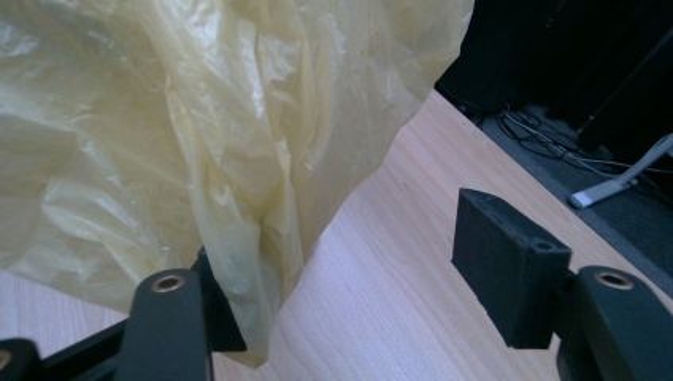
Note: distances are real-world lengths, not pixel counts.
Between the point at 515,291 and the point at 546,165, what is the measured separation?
1.81 meters

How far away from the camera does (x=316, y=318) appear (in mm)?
261

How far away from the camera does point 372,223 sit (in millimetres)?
334

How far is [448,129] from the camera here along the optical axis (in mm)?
467

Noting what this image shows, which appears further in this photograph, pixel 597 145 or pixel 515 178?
pixel 597 145

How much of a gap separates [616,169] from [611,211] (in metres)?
0.32

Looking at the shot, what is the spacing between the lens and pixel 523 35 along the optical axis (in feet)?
4.41

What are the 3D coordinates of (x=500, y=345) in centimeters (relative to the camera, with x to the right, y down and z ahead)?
(13.6, 12.6, 28.1)

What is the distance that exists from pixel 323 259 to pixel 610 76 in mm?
1996

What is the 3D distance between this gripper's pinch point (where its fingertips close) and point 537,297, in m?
0.06

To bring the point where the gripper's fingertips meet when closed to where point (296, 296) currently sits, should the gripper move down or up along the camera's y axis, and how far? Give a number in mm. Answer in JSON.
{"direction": "down", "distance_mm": 73}

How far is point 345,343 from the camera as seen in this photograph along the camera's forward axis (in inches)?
10.00

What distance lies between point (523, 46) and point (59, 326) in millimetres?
1657

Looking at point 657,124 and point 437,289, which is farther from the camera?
point 657,124

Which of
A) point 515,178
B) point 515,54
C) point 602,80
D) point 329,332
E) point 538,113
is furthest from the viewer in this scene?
point 538,113

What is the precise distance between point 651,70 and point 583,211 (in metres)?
0.70

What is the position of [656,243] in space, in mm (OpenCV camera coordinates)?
(1323, 214, 1410)

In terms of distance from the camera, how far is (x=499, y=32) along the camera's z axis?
53.84 inches

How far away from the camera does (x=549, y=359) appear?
0.28 metres

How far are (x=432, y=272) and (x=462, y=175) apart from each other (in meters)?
0.15

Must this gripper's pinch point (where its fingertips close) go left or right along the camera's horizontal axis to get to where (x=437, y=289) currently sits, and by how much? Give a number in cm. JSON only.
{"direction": "right", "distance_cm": 8.1}

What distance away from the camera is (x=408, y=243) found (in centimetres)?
32.8

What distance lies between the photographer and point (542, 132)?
5.847 feet

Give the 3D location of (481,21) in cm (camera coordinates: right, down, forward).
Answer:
(58.8, -68.3, 137.1)

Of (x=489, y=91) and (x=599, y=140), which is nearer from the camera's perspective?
(x=489, y=91)

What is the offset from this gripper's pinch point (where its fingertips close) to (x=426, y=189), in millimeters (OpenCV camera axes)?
(92, -10, 268)

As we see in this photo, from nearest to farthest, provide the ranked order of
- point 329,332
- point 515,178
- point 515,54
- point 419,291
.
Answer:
point 329,332 → point 419,291 → point 515,178 → point 515,54
